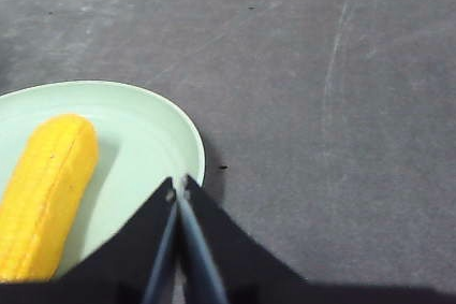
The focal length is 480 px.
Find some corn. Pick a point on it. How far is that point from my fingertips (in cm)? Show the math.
Where the fingertips would meet: pixel (178, 188), depth: about 13.4 cm
Corn: pixel (21, 249), depth: about 22.8 cm
Forward = object depth - fingertip depth = 22.8 - 13.4 = 9.4 cm
Right of the fingertips: about -7.4 cm
Down from the fingertips: about 4.7 cm
Distance = sqrt(forward^2 + right^2 + down^2) = sqrt(9.4^2 + (-7.4)^2 + 4.7^2) = 12.9 cm
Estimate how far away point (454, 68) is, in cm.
37.8
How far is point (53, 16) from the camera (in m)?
0.55
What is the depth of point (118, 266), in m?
0.08
